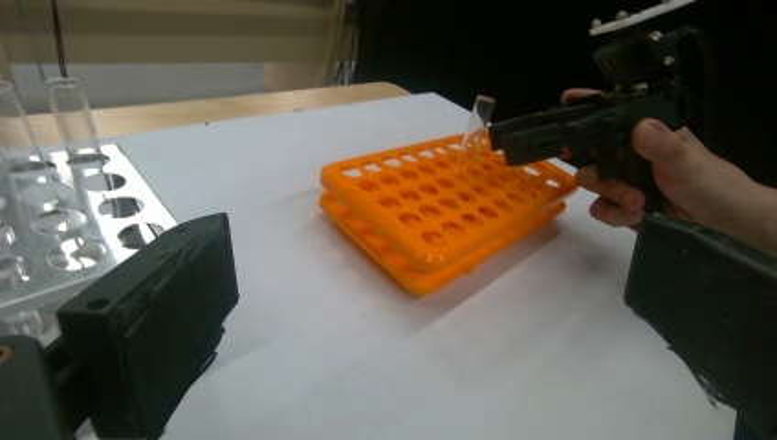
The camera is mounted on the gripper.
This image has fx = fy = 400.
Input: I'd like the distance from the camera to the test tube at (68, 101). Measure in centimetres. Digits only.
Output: 18.8
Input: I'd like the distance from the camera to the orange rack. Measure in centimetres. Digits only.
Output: 30.0
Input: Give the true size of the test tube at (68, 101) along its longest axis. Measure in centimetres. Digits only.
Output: 4.1
